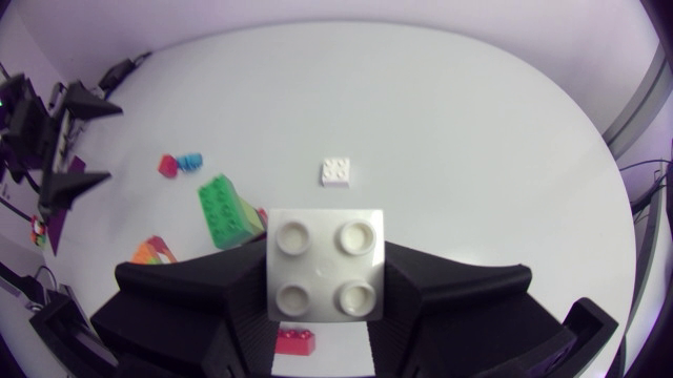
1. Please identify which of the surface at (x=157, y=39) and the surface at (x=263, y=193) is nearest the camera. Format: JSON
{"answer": "surface at (x=263, y=193)"}
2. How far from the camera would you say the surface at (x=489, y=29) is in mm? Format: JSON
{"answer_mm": 383}
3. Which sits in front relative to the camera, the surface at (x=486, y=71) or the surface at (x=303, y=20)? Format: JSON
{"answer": "surface at (x=486, y=71)"}
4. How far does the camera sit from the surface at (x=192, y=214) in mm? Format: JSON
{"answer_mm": 312}
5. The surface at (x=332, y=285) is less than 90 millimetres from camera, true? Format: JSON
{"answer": true}
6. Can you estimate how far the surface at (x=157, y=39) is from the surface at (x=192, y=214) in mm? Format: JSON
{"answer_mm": 853}
